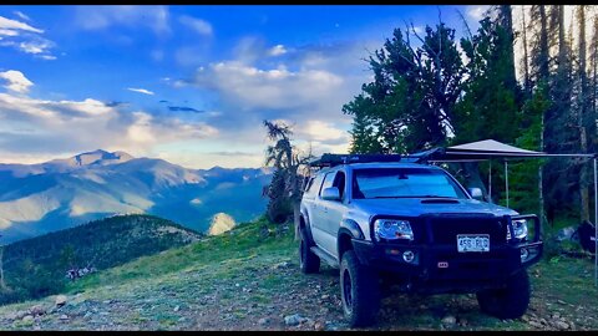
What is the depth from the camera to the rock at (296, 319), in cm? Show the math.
Edge pixels: (284, 322), (305, 318)
Physical span across the view ≈ 27.3 cm
Span in the image = √((305 − 284)² + (322 − 318)²) = 21 px
Focal length ≈ 540 px
Depth = focal length × physical span ÷ span in the image = 540 × 27.3 ÷ 21 = 702.0 cm
